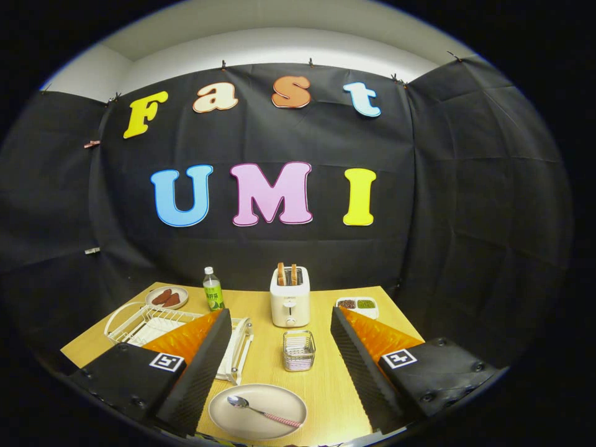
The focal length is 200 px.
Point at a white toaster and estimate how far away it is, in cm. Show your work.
Location: (289, 297)
Opposite edges: (271, 297), (309, 296)
Apparent size = √((309 - 271)² + (297 - 296)²) = 38 px
Physical size ≈ 10.9 cm
Depth = focal length · physical size / apparent size = 200 · 10.9 / 38 = 57.4 cm
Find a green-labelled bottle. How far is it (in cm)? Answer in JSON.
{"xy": [213, 288], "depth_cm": 62.2}
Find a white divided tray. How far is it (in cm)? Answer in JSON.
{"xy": [362, 306], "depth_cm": 66.2}
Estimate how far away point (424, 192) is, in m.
0.858
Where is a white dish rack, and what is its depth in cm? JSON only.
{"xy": [153, 324], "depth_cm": 50.7}
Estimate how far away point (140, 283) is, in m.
0.891
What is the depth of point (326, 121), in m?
0.800
